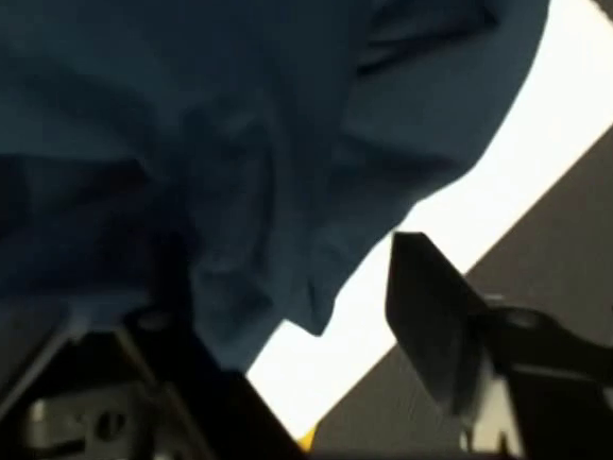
> How far is the surface at (580, 108) from where the picture was taken, in cm?
30.7 centimeters
> I need to know which is nearer the camera, the surface at (540, 447) or the surface at (513, 145).
the surface at (540, 447)
> From where this photo was taken, how far away is the surface at (464, 339), in cm?
13.1 centimeters
